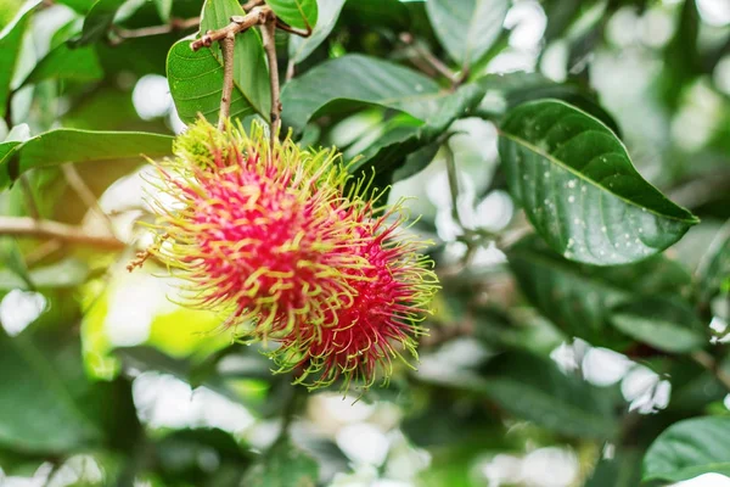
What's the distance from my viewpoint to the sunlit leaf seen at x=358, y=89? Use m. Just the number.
0.389
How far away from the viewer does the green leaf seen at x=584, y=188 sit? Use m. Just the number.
0.383
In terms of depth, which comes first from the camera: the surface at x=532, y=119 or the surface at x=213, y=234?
surface at x=213, y=234
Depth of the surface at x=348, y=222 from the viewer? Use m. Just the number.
0.350
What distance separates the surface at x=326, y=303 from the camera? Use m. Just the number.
0.348
